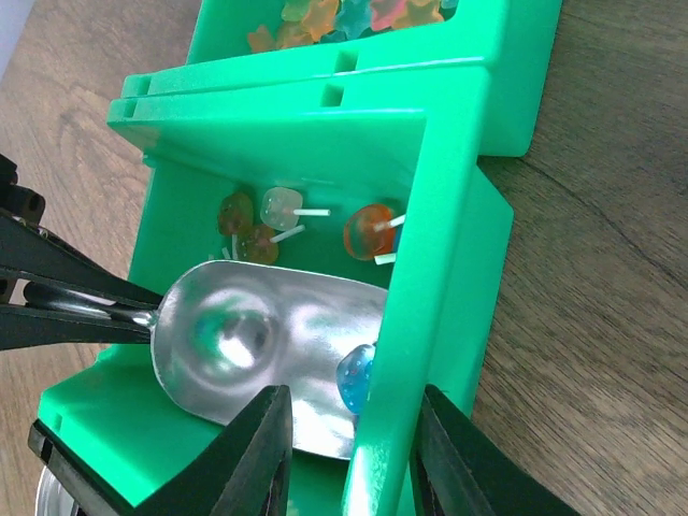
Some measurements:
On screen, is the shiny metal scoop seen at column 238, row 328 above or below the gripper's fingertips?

Above

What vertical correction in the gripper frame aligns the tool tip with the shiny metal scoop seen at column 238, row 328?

22 millimetres down

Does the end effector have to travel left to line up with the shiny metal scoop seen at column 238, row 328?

Yes

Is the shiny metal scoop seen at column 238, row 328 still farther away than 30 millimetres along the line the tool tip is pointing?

Yes

